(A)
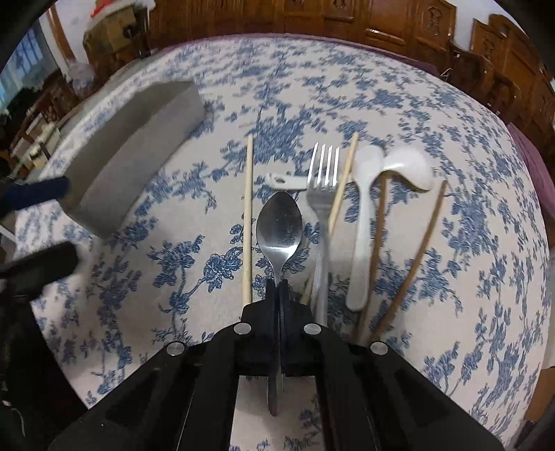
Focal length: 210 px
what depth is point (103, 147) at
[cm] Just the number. 20.5
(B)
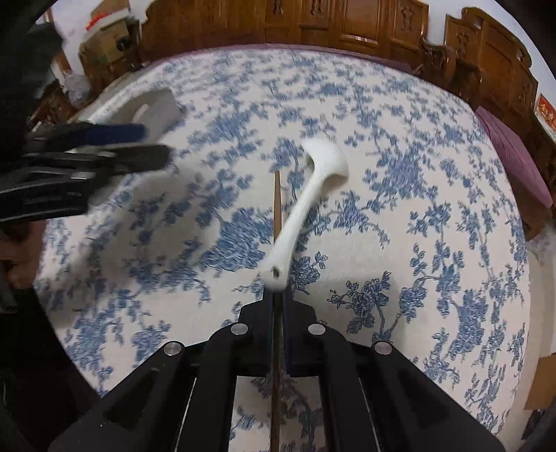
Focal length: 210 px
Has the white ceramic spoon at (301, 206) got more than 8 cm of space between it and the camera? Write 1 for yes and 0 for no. 1
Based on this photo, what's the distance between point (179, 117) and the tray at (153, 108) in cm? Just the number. 5.8
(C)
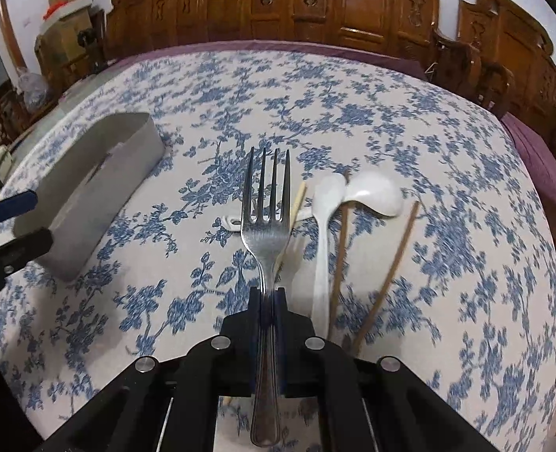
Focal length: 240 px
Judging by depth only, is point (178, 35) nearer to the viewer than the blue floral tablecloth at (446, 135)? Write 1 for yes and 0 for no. 0
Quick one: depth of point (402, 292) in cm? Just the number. 16.8
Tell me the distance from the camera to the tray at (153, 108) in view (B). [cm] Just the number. 22.7
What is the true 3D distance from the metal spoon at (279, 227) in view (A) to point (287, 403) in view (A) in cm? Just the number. 11.8
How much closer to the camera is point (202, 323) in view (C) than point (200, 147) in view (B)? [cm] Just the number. 8.0
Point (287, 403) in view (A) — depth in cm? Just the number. 10.9
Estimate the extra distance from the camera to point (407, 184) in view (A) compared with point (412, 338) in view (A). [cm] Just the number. 5.3
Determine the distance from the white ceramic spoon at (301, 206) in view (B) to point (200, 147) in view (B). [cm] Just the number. 16.5
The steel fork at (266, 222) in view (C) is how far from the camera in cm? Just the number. 14.5
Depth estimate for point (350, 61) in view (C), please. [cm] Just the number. 44.6
